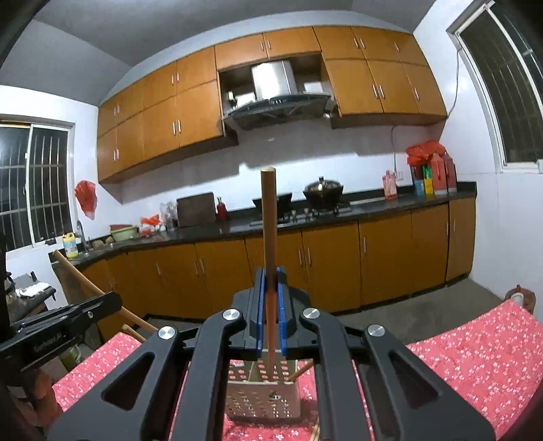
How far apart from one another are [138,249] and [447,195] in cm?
258.8

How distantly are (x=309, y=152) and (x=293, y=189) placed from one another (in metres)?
0.374

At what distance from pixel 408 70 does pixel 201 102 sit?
1.885m

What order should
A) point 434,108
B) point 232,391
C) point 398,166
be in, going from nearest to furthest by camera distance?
point 232,391
point 434,108
point 398,166

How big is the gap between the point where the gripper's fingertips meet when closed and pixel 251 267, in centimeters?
132.5

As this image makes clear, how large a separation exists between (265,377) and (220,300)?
53.25 inches

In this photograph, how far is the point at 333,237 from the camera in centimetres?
131.9

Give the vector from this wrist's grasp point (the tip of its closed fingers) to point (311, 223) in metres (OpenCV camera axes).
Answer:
(0.258, -0.015, 1.193)

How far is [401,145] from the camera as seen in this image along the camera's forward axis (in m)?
1.672

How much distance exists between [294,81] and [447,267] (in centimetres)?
198.7

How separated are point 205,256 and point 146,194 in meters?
1.281

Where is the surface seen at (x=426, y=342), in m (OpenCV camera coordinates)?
(0.346, 0.273, 0.309)

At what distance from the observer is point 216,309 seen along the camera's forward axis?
1513 millimetres

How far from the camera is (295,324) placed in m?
0.073

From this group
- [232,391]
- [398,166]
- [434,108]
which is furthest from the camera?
[398,166]

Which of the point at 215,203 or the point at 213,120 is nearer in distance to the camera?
the point at 213,120

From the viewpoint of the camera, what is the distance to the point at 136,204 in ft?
6.960

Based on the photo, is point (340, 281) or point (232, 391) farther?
point (340, 281)

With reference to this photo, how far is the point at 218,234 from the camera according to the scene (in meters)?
1.414

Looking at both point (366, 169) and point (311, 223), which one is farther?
point (366, 169)

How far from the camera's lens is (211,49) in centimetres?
139.1

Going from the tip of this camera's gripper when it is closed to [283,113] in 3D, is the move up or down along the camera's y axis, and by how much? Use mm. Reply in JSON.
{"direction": "up", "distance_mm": 904}

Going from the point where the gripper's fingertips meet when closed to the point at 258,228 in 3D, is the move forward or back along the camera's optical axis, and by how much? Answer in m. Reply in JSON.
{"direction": "forward", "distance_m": 1.251}

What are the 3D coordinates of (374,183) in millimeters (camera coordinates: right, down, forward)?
(961, -344, 1762)

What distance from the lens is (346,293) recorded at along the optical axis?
137.1cm

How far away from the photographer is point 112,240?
1846 millimetres

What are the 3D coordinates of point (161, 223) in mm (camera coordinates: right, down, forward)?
(-1172, 29, 2016)
